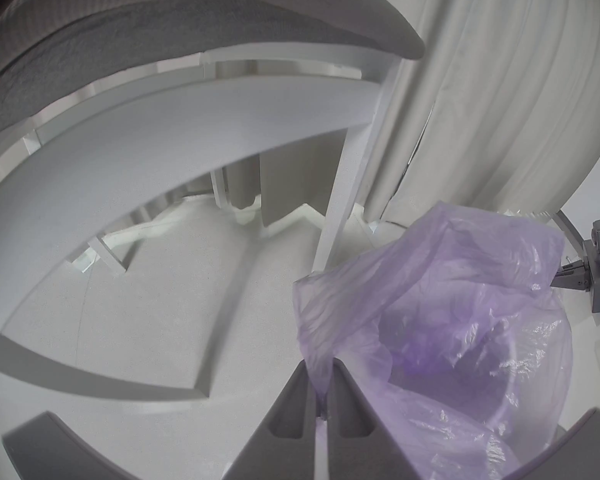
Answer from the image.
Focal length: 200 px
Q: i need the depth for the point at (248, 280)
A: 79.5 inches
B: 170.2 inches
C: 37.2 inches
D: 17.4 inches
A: D: 17.4 inches
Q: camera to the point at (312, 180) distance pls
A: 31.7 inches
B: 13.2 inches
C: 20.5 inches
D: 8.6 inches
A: C: 20.5 inches
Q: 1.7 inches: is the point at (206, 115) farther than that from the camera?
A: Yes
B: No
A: A: Yes
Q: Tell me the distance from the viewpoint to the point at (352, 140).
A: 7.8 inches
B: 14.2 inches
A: A: 7.8 inches
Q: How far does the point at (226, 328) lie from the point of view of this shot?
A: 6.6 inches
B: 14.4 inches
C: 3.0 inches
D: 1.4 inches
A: B: 14.4 inches
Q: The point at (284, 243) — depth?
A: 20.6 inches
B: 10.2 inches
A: A: 20.6 inches
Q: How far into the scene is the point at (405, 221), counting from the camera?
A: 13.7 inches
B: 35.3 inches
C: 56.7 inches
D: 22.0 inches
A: D: 22.0 inches
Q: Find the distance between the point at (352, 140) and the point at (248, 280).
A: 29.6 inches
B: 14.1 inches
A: B: 14.1 inches
